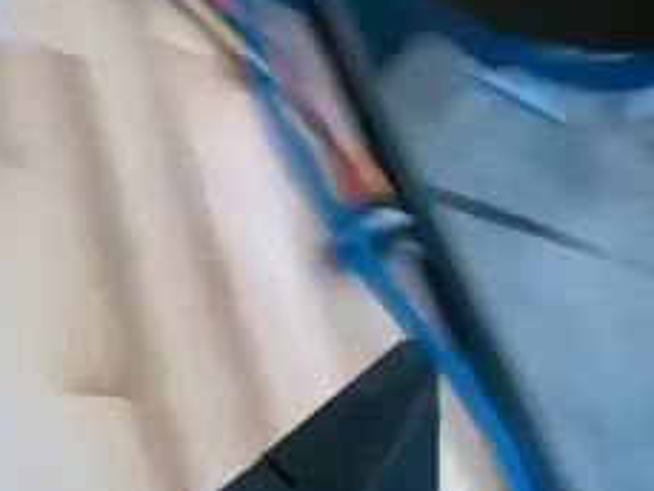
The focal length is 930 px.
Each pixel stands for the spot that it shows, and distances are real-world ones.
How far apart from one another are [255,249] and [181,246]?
44 mm

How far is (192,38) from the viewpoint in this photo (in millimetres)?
522

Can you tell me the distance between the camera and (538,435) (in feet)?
1.55

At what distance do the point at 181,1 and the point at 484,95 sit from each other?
283.8cm

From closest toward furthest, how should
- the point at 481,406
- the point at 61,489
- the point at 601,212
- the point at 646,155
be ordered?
the point at 61,489 < the point at 481,406 < the point at 601,212 < the point at 646,155

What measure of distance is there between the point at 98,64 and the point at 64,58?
0.057 ft

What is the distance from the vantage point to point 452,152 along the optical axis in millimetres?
2791

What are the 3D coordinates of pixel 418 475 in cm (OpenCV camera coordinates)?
(0.9, 2.1, 8.3)

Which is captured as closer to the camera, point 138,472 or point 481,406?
point 138,472

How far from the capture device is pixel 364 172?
53.4cm

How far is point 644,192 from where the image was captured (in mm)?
3891

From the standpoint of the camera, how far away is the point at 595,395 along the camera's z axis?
2468 mm

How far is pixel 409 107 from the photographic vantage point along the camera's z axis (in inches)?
109.68

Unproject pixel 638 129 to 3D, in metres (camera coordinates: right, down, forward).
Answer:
(1.570, -0.584, 4.440)

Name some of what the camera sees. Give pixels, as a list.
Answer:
- blue cord (472, 383)

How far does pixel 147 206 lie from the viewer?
41.1cm

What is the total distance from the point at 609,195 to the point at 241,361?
11.150 feet
